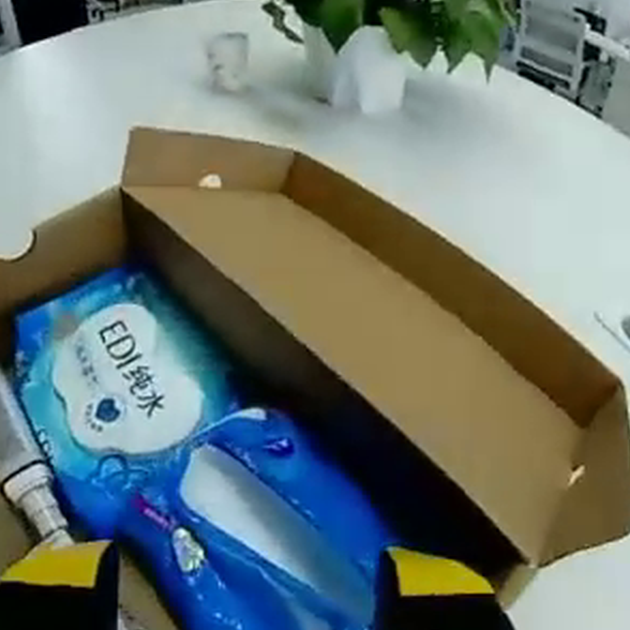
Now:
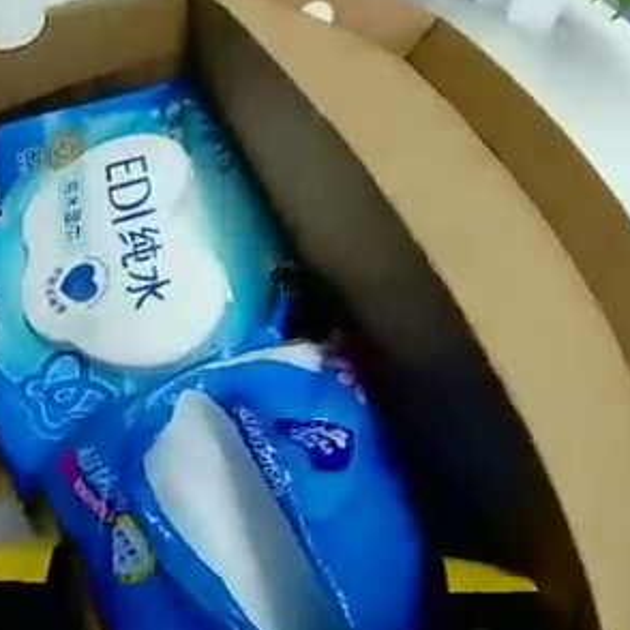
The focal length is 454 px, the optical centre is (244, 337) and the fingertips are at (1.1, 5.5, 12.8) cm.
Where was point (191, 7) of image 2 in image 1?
[126, 209]
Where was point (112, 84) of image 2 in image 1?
[85, 273]
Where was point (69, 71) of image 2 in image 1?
[55, 269]
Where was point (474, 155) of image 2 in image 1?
[340, 247]
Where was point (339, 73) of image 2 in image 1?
[234, 235]
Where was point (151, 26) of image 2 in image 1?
[103, 227]
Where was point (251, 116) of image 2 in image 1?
[186, 279]
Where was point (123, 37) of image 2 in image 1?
[87, 238]
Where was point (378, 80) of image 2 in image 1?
[262, 223]
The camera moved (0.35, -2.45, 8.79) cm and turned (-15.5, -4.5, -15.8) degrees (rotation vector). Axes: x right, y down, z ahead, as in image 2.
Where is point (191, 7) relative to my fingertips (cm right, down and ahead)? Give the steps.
Same point in image 1: (126, 209)
Lens distortion: too large to triangulate
Estimated depth: about 15.4 cm
Right of the camera: about -2.2 cm
Down from the camera: about -14.0 cm
Offset = (right, down, depth) - fingertips = (-2.2, -14.0, 15.4) - (1.1, 5.5, 12.8) = (-3.3, -19.5, 2.6) cm
Between the fingers? no
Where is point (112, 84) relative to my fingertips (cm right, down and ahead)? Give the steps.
Same point in image 1: (85, 273)
Lens distortion: too large to triangulate
Estimated depth: about 17.7 cm
Right of the camera: about -6.0 cm
Down from the camera: about -11.5 cm
Offset = (right, down, depth) - fingertips = (-6.0, -11.5, 17.7) - (1.1, 5.5, 12.8) = (-7.1, -17.0, 4.9) cm
Between the fingers? no
